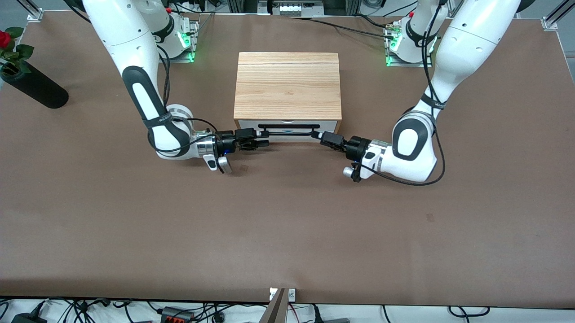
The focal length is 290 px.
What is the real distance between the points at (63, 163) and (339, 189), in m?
1.054
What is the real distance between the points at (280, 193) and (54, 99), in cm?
98.4
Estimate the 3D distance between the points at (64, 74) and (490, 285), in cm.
182.0
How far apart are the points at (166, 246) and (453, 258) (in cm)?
99.0
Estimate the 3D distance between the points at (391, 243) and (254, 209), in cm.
49.6
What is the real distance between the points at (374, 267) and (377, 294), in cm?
8.4
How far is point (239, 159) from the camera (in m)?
1.121
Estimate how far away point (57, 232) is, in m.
1.029
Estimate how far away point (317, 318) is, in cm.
93.8
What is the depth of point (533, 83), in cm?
122.3
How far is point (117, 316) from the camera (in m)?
0.950
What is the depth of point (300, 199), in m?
1.069
